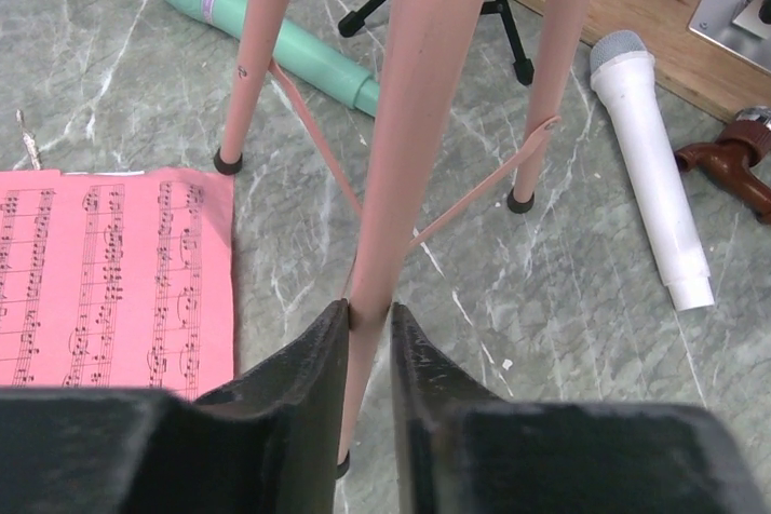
[request] A vertical partition drawn in the image halfway between the green microphone located at [306, 57] and the white microphone located at [621, 57] splits the picture in two. Which part holds the white microphone located at [621, 57]: right or left?
(A) left (B) right
[reply] (B) right
[request] Scanning the photo from left to right, which object comes up first: the green microphone located at [306, 57] or the brown tap-like fitting?
(A) the brown tap-like fitting (B) the green microphone
[reply] (B) the green microphone
[request] Pulling the wooden board located at [704, 73] toward the side edge of the photo it's farthest from: right or left?
(A) left (B) right
[reply] (A) left
